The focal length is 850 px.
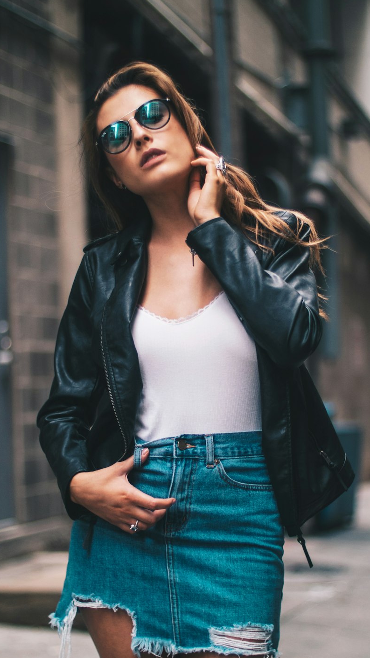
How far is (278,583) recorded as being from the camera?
179cm

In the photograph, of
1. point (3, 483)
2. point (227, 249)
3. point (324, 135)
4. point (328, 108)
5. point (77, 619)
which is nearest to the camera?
point (227, 249)

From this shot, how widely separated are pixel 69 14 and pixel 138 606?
6.26 meters

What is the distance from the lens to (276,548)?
5.85 feet

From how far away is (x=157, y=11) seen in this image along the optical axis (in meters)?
7.97

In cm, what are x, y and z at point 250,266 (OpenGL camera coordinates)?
(13, 13, -176)

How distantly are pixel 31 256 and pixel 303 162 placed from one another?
597 centimetres

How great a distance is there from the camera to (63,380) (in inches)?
78.6

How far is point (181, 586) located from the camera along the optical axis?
1.76m

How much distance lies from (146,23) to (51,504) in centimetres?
447

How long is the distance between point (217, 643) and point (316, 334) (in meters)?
0.66

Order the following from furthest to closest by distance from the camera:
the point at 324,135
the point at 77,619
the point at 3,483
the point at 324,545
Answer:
1. the point at 324,135
2. the point at 324,545
3. the point at 3,483
4. the point at 77,619

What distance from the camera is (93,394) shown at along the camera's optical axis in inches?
78.1

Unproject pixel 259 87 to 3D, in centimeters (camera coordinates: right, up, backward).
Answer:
(91, 295, -1052)

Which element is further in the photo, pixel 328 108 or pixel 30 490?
pixel 328 108

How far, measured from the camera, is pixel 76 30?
7.18 m

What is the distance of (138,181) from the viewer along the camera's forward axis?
196 cm

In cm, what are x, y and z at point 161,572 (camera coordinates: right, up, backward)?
(-5, -51, -178)

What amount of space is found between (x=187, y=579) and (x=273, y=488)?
0.26 meters

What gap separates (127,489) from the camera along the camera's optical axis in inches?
68.0

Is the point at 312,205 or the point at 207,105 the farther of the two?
the point at 207,105

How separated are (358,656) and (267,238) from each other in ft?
9.71

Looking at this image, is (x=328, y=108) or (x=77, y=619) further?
(x=328, y=108)
